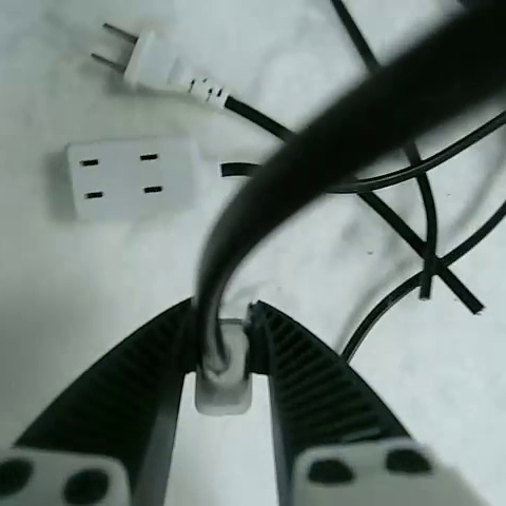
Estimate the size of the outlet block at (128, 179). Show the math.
Real span ≈ 4.9 cm
Edges: (69, 183), (198, 175)
Span in pixels = √((198 − 69)² + (183 − 175)²) = 129 px
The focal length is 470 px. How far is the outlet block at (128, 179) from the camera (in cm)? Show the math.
Depth = focal length × real span / span in pixels = 470 × 4.9 / 129 = 17.9 cm
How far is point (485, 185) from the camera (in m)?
0.20
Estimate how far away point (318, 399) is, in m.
0.10
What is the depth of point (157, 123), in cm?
19.1
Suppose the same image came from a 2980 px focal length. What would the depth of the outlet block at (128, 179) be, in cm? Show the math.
Depth = focal length × real span / span in pixels = 2980 × 4.9 / 129 = 113.2 cm
